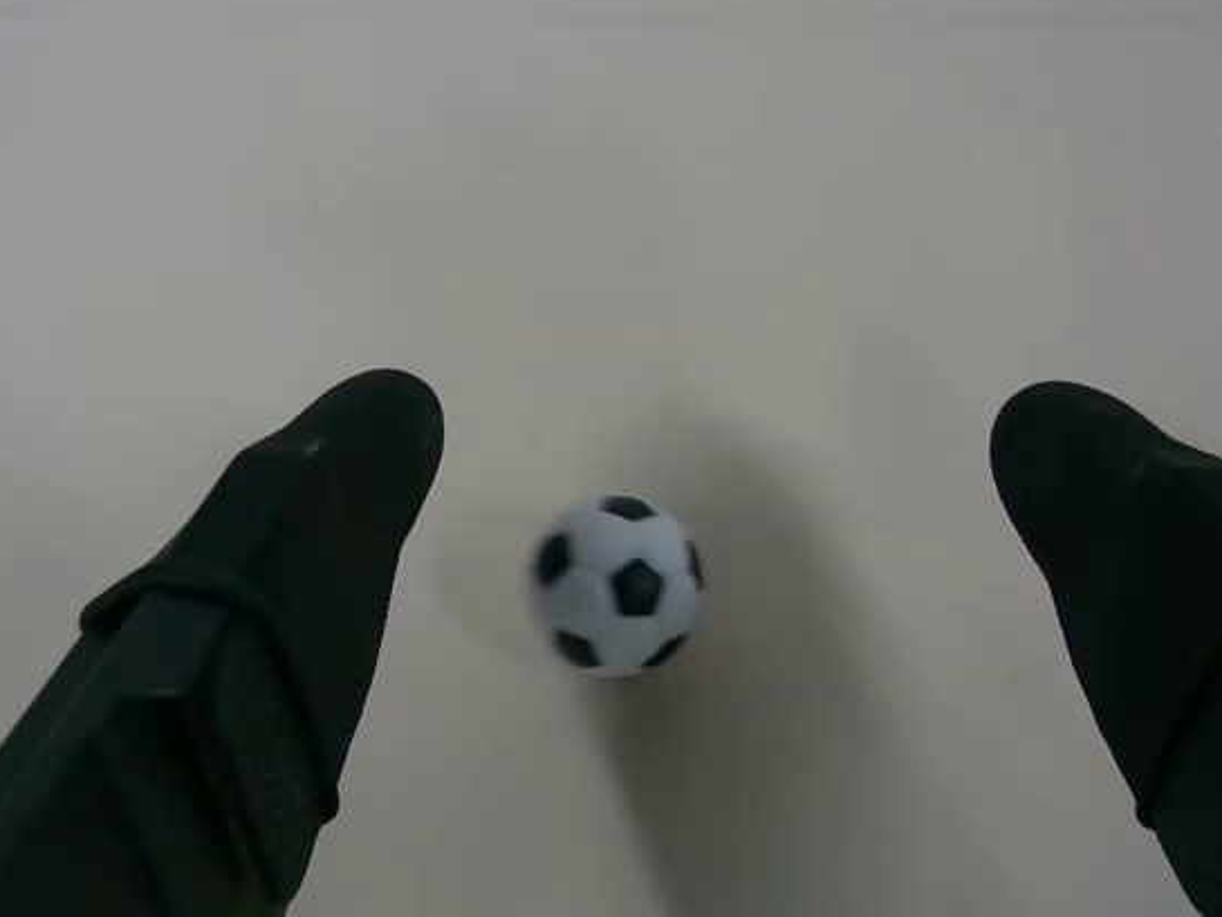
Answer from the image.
What would you say the width of the tiny black-and-white soccer ball is (m)? Number only.
Answer:
0.021
